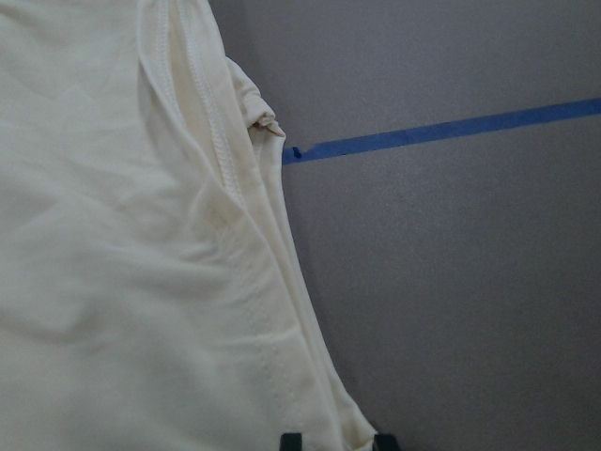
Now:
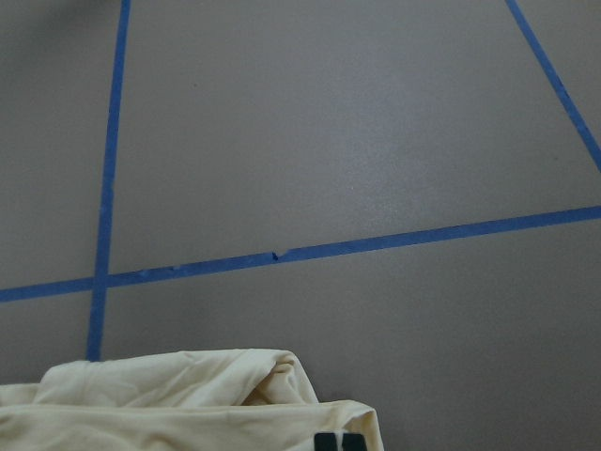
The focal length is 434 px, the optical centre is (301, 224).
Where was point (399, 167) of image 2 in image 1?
[473, 34]
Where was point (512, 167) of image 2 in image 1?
out of view
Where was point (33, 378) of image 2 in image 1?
out of view
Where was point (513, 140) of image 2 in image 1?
out of view
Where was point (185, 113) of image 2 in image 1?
out of view
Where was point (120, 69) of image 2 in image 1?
out of view
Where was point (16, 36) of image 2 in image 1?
out of view
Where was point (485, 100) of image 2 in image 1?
out of view
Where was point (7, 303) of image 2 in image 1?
out of view
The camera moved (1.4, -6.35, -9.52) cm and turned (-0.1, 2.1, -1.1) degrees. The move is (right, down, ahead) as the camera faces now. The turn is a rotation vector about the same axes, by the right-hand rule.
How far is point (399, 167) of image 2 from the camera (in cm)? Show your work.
Same point in image 1: (473, 34)
Lens distortion: small
Corrected for the turn = (473, 34) rotated by (0.1, -2.1, 1.1) degrees = (459, 39)
Disparity in y = 39 − 167 = -128 px
Pixels from centre = 39 − 224 = -185 px
Depth = (focal length × move down − pixels from centre × move ahead) ÷ disparity = (434 × (-6.35) − (-185) × (-9.52)) ÷ (-128) = (-2755.9 − 1761.2) ÷ (-128) = -4517.1 ÷ (-128) = 35.3 cm
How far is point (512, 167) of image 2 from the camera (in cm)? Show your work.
Same point in image 1: out of view, so can't triangulate
Depth by eye ≈ 34.7 cm
